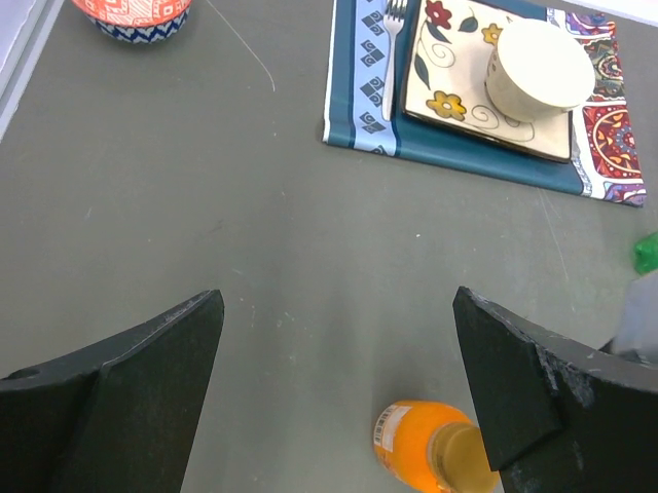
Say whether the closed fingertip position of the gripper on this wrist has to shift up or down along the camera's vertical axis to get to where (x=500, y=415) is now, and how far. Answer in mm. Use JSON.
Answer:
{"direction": "down", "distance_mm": 26}

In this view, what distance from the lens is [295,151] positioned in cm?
41.9

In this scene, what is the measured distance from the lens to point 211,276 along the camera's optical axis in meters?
0.362

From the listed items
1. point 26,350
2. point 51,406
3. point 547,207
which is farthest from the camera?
point 547,207

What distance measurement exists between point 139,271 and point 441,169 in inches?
12.79

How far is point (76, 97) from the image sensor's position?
0.392 metres

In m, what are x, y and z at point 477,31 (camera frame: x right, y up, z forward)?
(0.183, 0.277, 0.509)

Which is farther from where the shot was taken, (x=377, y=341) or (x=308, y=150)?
(x=308, y=150)

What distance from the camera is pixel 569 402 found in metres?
0.074

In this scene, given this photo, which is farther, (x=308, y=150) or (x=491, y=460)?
(x=308, y=150)

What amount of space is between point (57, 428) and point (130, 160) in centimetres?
36.9

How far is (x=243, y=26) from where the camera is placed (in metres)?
0.459

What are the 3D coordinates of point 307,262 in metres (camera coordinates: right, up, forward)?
(-0.025, -0.015, 0.384)

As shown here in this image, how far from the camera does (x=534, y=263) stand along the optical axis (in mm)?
431

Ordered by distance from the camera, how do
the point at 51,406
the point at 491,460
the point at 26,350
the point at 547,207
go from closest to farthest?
the point at 51,406 < the point at 491,460 < the point at 26,350 < the point at 547,207

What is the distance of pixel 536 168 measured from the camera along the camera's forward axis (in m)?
0.461

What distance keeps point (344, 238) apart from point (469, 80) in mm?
259

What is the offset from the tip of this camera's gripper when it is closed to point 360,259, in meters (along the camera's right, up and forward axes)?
(0.025, 0.007, 0.245)

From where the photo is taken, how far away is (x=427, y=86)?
46.2 centimetres

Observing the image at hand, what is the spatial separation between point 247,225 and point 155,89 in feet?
0.578

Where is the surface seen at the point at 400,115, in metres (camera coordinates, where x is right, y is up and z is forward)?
(0.075, 0.150, 0.456)

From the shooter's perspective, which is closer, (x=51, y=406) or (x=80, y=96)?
(x=51, y=406)

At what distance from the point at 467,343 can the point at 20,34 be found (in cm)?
51.9

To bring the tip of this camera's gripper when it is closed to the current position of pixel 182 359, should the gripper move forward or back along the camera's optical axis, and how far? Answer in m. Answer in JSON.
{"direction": "back", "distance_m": 0.035}

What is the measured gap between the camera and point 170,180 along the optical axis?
0.384m

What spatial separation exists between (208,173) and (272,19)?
218mm

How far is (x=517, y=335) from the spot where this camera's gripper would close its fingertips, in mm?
68
